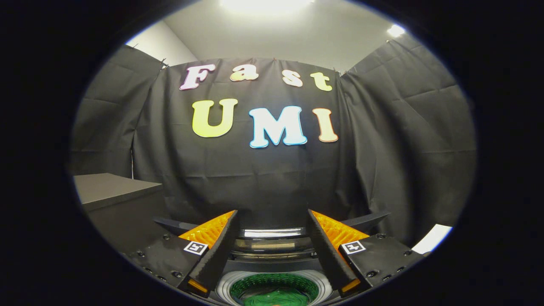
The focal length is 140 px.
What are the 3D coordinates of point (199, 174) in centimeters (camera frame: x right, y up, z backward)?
(-45.2, -11.0, -73.6)

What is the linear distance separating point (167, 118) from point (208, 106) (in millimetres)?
317

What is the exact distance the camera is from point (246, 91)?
865mm

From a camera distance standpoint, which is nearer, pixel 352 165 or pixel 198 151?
pixel 198 151

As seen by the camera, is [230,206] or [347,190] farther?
[347,190]

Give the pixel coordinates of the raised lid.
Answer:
(272, 243)

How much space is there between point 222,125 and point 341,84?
1152 millimetres

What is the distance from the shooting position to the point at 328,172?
87.5 centimetres

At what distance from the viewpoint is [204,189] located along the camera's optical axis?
2.398 ft

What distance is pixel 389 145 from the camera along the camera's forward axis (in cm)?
65.6

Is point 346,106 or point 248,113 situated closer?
point 248,113

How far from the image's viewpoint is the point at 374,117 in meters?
0.770

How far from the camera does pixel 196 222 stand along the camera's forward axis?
706 millimetres

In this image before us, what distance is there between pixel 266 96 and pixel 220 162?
587 millimetres

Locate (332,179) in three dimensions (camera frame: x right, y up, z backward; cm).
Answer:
(38.9, -16.2, -88.1)

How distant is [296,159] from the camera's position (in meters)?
0.825

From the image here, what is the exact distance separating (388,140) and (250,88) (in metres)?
1.024

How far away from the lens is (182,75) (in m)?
0.750
